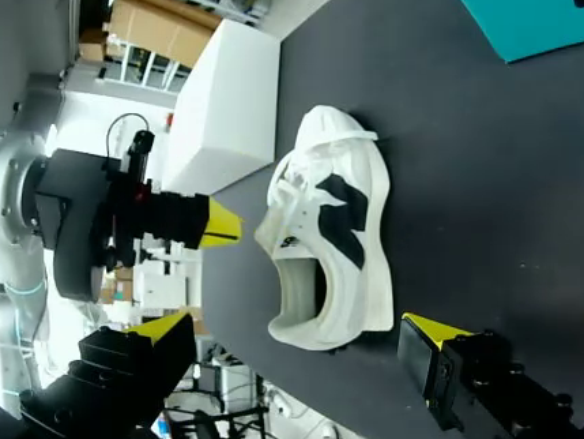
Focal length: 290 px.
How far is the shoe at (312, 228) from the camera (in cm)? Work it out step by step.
Real span: about 12.9 cm
Edge pixels: (256, 230), (378, 226)
Span in the image = sqrt((378 - 256)^2 + (230 - 226)^2) = 122 px
Depth = focal length * real span / span in the image = 290 * 12.9 / 122 = 30.7 cm
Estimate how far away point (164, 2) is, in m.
2.223
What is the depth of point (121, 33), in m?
2.494
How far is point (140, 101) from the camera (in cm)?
410.1
